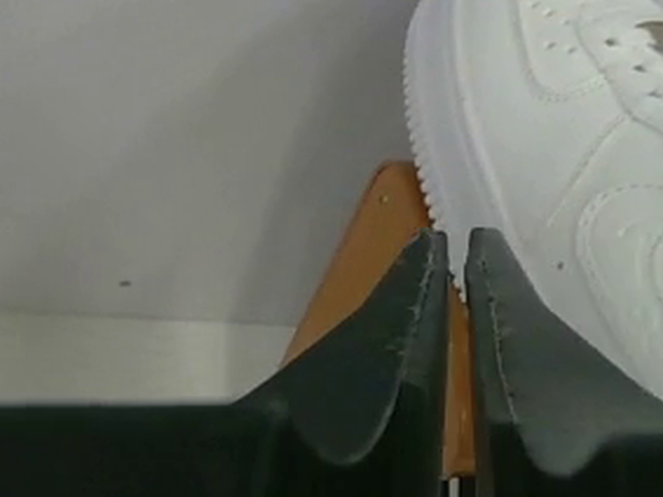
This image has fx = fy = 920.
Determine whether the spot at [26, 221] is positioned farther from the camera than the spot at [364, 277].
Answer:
yes
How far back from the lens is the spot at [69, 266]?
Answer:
0.546 meters
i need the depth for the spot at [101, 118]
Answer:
0.446 meters
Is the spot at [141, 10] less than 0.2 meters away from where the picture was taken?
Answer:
no
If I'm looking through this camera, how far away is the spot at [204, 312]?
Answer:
0.601 meters
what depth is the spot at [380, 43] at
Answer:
0.419 meters
